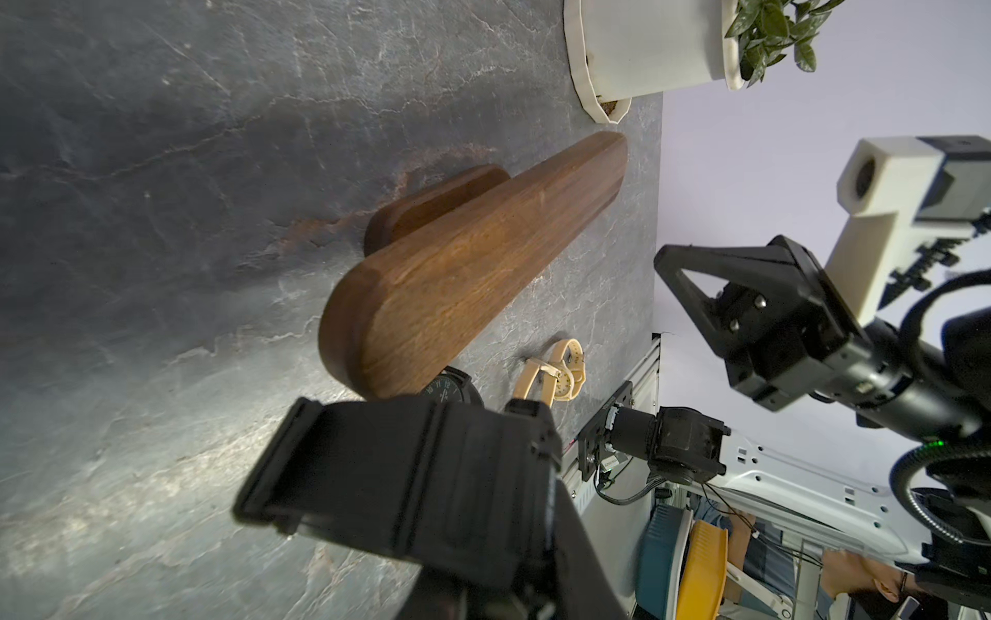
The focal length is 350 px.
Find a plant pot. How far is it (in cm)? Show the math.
Location: (641, 46)
Edge pixels: (570, 63), (738, 47)
Size in the image = sqrt((738 - 570)^2 + (63 - 47)^2) = 169 px
Actual size: about 14.3 cm
Distance from the camera = focal length * actual size / size in the image = 350 * 14.3 / 169 = 29.6 cm
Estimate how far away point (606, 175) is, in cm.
22.4
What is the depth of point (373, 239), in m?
0.192
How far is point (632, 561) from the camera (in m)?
0.736
